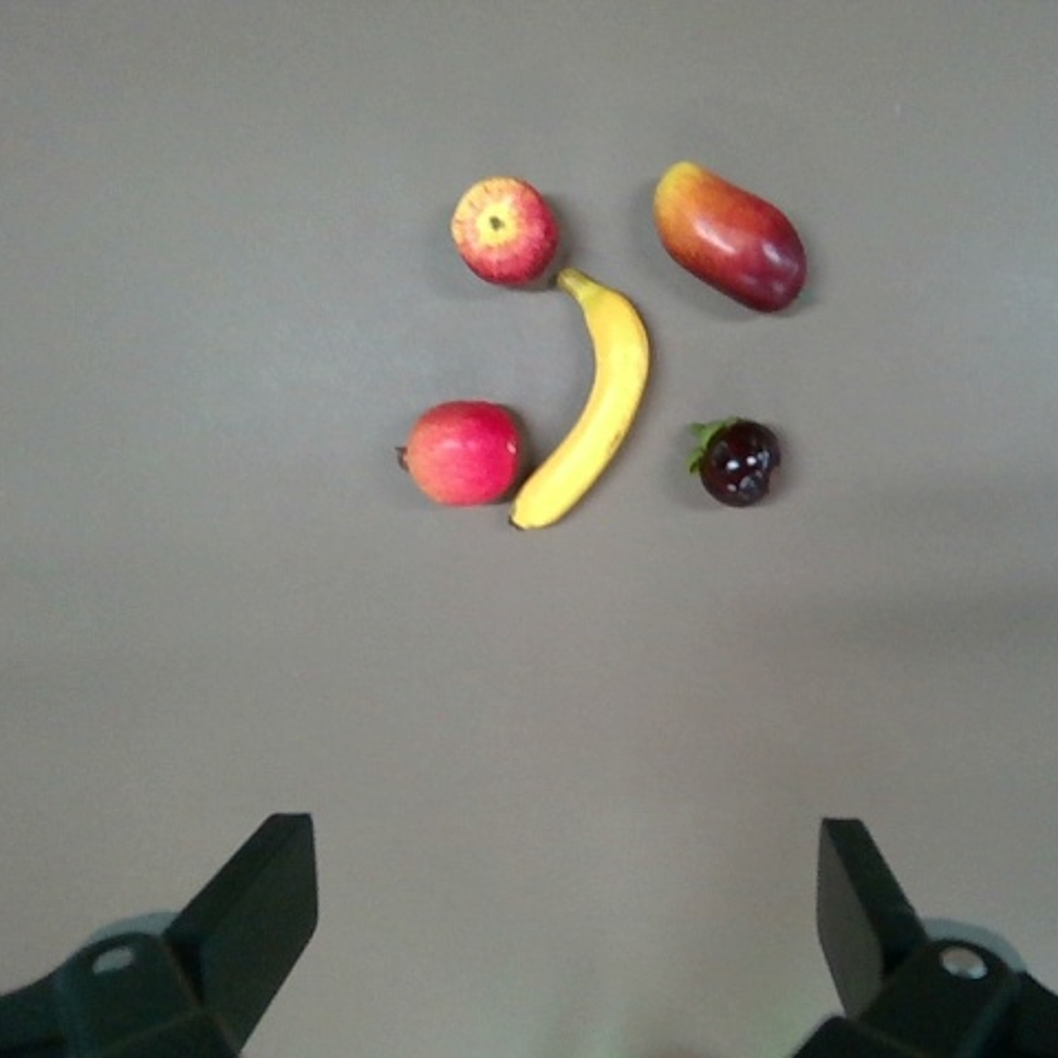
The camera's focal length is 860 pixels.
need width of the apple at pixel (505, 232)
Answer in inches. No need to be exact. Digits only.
3
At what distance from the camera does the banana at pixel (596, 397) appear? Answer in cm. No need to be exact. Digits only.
61
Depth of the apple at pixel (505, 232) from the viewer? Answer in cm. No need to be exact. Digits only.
57
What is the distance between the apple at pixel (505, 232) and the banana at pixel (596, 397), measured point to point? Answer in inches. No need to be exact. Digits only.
5
